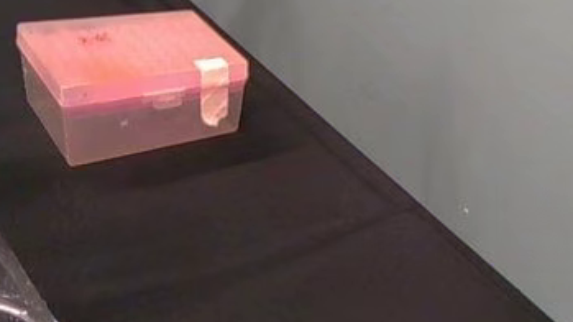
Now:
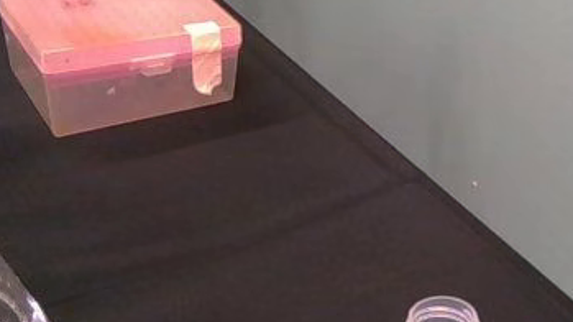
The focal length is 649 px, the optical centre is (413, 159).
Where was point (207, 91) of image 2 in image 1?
[214, 123]
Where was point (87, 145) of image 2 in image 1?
[100, 174]
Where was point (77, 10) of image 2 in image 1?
[94, 46]
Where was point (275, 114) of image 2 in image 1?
[277, 145]
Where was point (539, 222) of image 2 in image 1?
[529, 250]
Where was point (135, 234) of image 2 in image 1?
[146, 260]
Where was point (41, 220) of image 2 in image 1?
[57, 247]
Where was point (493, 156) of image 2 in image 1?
[485, 185]
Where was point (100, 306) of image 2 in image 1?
out of view
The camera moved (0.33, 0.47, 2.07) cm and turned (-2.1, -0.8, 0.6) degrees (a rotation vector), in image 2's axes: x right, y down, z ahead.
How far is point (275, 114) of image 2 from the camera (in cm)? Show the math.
Same point in image 1: (277, 145)
Lens distortion: small
Corrected for the turn = (277, 145) rotated by (2.1, 0.8, -0.6) degrees = (286, 123)
Disparity in x = 286 - 275 = 11 px
Pixels from centre = 286 - 413 = -127 px
Depth = (focal length * move right - pixels from centre * move ahead) / disparity = (649 * 0.33 - (-127) * 2.07) / 11 = (214.17 - (-262.89)) / 11 = 477.06 / 11 = 43.4 cm
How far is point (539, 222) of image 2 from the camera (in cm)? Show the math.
Same point in image 1: (529, 250)
Lens distortion: small
Corrected for the turn = (529, 250) rotated by (2.1, 0.8, -0.6) degrees = (539, 225)
Disparity in y = 225 - 222 = 3 px, too small to triangulate
Depth ≈ 82.8 cm
